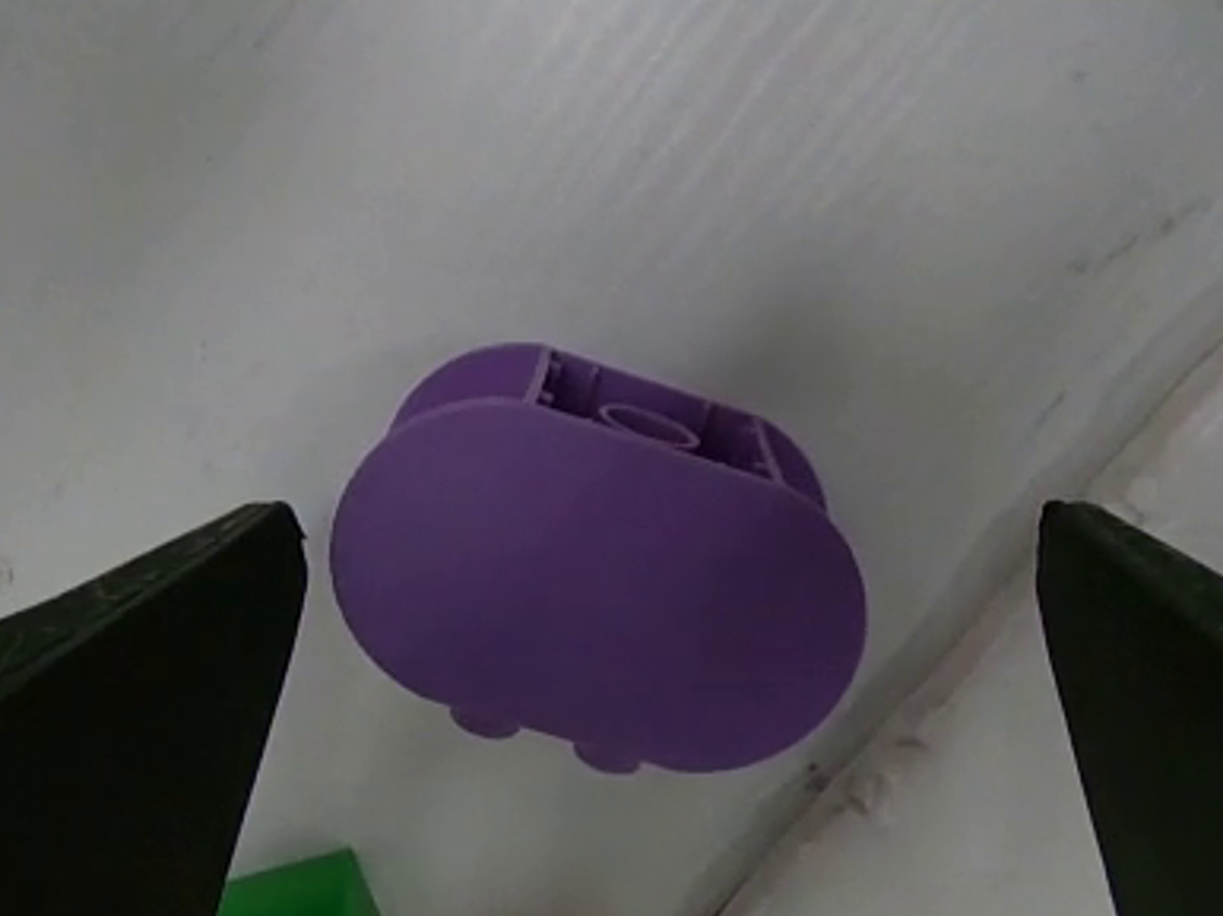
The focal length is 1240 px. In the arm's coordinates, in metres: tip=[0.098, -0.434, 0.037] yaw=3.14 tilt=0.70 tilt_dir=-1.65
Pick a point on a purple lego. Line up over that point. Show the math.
Purple lego: pixel (597, 559)
Where the gripper would land: (660, 529)
Error right in the image ≈ -0.007 m
Error up in the image ≈ -0.001 m
Image right, in the arm's axes = (cos(yaw), sin(yaw)) = (cos(3.14), sin(3.14)) = (-1.000, 0.002)
Image up, in the arm's axes = (-sin(yaw), cos(yaw)) = (-0.002, -1.000)
Move = error right × image right + error up × image up = -0.007 × (-1.000, 0.002) + (-0.001) × (-0.002, -1.000) = (0.007, 0.001) m
Goal = tip + move = (0.098, -0.434) + (0.007, 0.001) = (0.105, -0.433) m
Distance to move = √(0.007² + 0.001²) = 0.007 m
Lined up before moving (within 0.02 m)? 0.007 < 0.02, so yes
